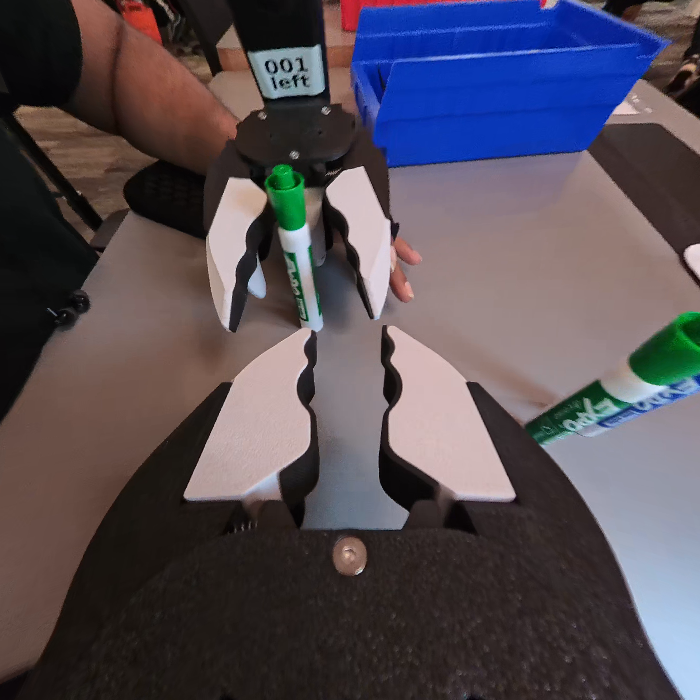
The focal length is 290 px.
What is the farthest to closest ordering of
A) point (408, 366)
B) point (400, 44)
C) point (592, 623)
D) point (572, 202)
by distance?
point (400, 44), point (572, 202), point (408, 366), point (592, 623)

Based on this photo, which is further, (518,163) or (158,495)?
(518,163)

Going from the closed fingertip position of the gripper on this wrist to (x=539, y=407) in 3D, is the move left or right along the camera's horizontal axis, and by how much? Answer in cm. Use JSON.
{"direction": "right", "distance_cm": 13.1}

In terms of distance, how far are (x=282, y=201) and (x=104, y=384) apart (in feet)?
0.63

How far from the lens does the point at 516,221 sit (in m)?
0.31

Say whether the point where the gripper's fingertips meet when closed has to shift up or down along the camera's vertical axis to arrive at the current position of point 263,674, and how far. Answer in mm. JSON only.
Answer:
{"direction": "down", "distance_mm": 51}

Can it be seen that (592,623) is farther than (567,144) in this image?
No

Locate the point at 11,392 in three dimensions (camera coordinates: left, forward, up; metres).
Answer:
(0.244, 0.212, -0.031)

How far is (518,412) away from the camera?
20.0cm

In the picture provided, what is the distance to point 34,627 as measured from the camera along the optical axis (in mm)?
146

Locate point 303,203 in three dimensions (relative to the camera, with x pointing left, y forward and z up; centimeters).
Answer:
(2.4, 14.9, 7.4)

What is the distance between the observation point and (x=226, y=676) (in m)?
0.04

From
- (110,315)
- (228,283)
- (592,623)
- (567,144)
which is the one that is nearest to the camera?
(592,623)

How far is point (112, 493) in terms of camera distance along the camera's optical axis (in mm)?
178

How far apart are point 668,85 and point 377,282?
12.611ft

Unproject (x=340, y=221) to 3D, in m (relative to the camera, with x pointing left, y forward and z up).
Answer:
(0.006, 0.169, 0.074)

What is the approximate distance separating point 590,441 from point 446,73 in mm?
349

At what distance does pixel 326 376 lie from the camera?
0.713 feet

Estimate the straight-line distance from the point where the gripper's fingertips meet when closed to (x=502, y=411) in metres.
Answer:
0.08

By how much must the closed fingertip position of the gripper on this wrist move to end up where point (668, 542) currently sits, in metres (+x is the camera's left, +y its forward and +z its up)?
(-0.174, 0.016, -0.113)

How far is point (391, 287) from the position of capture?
26.2cm

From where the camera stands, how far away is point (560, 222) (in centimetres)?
30.7

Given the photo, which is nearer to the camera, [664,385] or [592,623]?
[592,623]

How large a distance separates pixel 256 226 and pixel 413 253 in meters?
0.14

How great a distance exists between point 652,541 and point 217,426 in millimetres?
233

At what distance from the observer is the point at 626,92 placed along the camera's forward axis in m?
0.32

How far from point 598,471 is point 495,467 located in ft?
0.56
